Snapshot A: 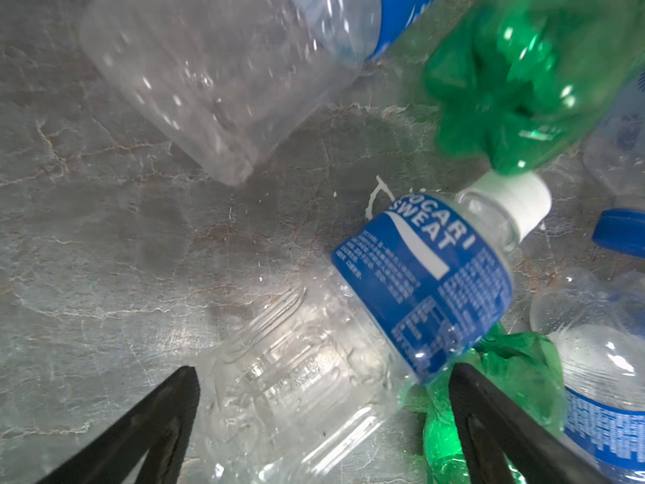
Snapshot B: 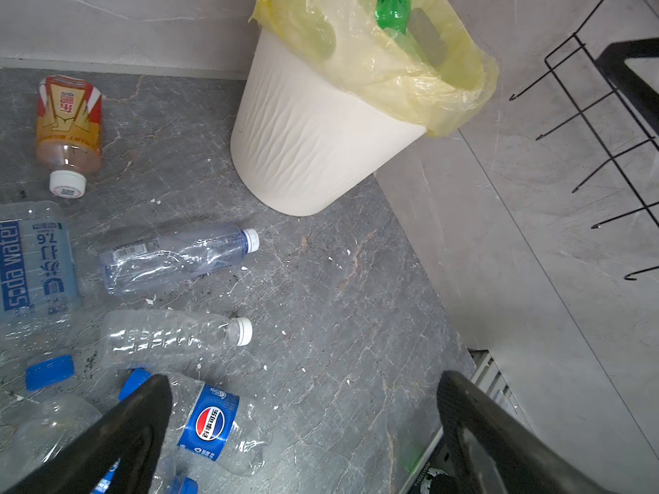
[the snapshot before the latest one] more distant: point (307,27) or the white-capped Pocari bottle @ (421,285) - Point (307,27).
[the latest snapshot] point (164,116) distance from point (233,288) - 27.9 cm.
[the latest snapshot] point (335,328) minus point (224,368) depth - 11.2 cm.
